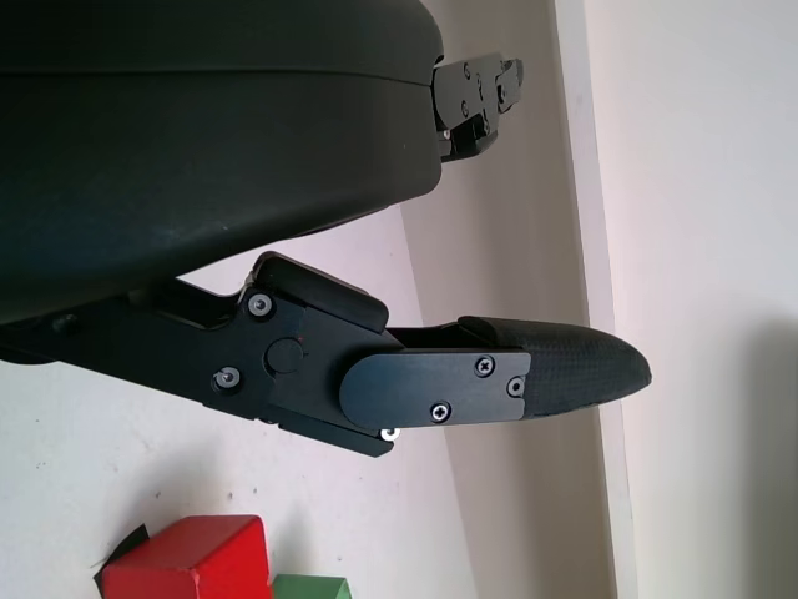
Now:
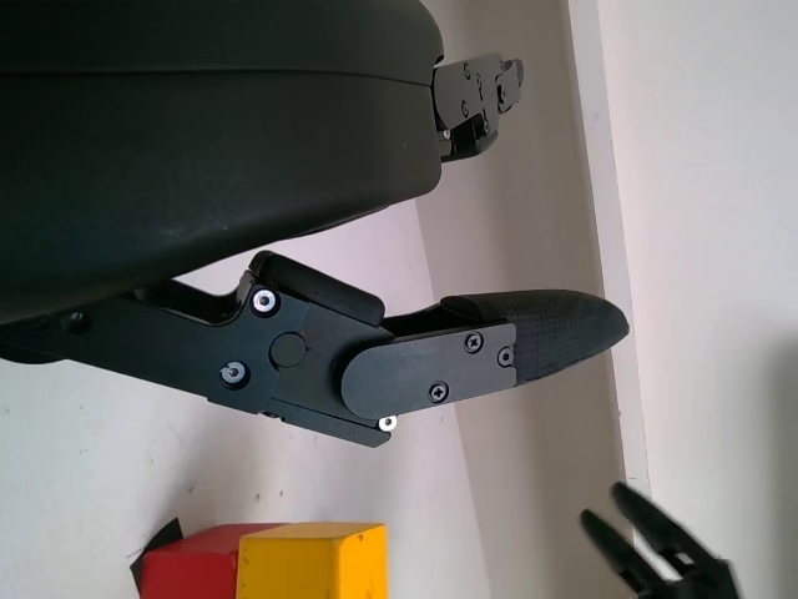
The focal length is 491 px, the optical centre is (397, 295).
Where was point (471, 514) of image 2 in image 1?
[452, 499]
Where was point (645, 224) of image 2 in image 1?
[628, 217]
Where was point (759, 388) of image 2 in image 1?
[736, 381]
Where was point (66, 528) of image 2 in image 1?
[23, 543]
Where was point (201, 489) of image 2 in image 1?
[169, 494]
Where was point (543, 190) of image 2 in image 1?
[527, 181]
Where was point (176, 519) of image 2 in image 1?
[142, 525]
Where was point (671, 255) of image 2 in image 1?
[654, 248]
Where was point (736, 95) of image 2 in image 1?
[723, 88]
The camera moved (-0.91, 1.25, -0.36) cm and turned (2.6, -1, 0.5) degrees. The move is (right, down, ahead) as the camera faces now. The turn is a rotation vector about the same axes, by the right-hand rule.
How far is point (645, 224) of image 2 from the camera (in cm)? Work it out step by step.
Match in image 1: (628, 217)
Lens distortion: small
Corrected for the turn = (628, 217) rotated by (-2.6, 1, -0.5) degrees = (636, 237)
Parallax in y = 237 - 224 = 13 px
Pixels from centre = 237 - 295 = -58 px
Depth = (focal length * move down - pixels from centre * move ahead) / parallax = (491 * 1.25 - (-58) * (-0.36)) / 13 = (613.75 - 20.88) / 13 = 592.87 / 13 = 45.6 cm
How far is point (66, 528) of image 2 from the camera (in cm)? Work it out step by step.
Match in image 1: (23, 543)
Lens distortion: small
Corrected for the turn = (23, 543) rotated by (-2.6, 1, -0.5) degrees = (30, 571)
Parallax in y = 571 - 528 = 43 px
Pixels from centre = 571 - 295 = 276 px
Depth = (focal length * move down - pixels from centre * move ahead) / parallax = (491 * 1.25 - 276 * (-0.36)) / 43 = (613.75 - (-99.36)) / 43 = 713.11 / 43 = 16.6 cm
